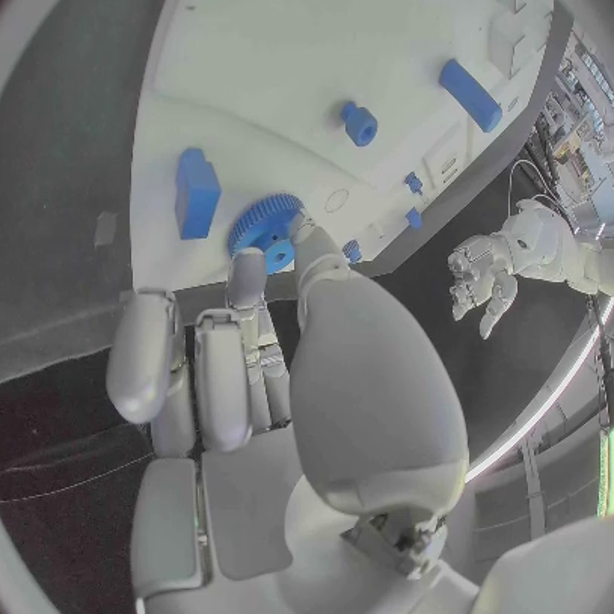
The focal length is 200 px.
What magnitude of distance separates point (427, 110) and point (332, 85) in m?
0.081

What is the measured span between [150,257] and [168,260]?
1.3 centimetres

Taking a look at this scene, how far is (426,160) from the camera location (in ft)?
0.550

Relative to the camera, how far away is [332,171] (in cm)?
12.7

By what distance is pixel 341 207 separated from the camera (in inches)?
6.83

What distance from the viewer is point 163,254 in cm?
10.2

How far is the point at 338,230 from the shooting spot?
0.687ft

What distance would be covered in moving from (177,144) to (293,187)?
75 millimetres

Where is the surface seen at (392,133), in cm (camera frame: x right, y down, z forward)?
(5.4, -8.8, 10.4)

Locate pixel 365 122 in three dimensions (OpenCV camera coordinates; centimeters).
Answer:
(2.5, -6.2, 7.0)

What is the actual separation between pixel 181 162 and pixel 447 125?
0.712ft

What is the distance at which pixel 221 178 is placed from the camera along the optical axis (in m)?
0.088

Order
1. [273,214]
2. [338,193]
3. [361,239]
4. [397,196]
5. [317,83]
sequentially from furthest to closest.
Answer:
[361,239], [397,196], [338,193], [273,214], [317,83]

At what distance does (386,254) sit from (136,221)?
464 mm

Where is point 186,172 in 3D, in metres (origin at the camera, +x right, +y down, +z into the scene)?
(-0.044, -0.039, 0.060)

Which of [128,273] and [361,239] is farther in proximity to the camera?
[361,239]

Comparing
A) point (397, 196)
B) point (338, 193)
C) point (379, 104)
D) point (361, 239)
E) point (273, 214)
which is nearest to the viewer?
point (379, 104)

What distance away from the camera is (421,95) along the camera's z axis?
3.23 inches

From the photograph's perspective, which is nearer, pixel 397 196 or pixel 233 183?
pixel 233 183

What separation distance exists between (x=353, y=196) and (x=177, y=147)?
145 millimetres

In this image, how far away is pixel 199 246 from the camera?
0.385 ft

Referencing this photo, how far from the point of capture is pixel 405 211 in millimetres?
274

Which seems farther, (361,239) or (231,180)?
(361,239)
